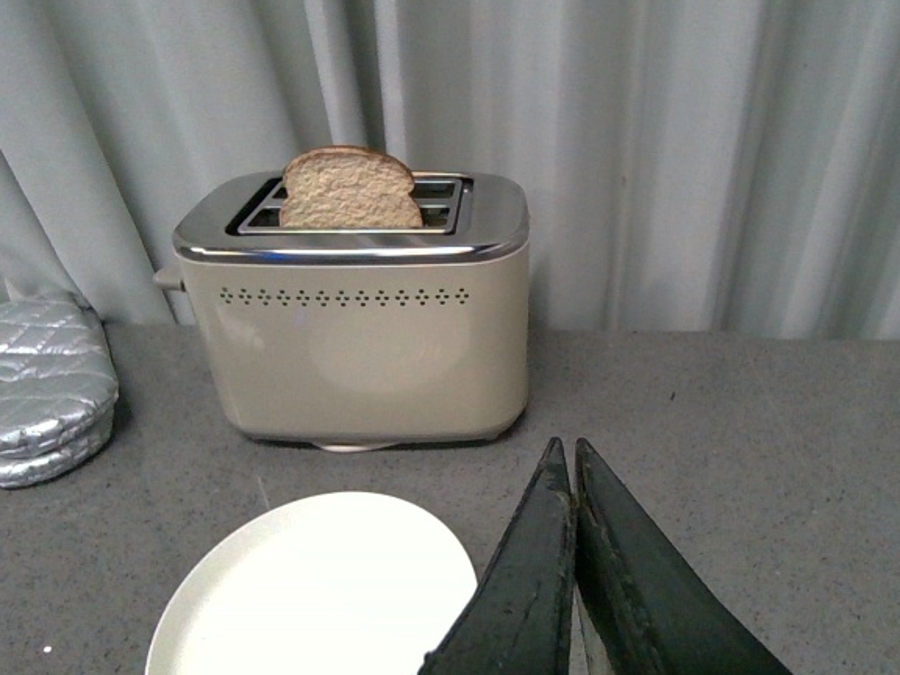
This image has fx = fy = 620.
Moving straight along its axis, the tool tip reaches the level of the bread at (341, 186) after 35.0 cm.
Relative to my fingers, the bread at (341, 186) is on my left.
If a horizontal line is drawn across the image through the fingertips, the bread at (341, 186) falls above it.
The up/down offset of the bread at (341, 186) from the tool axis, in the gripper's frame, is 7.2 cm down.
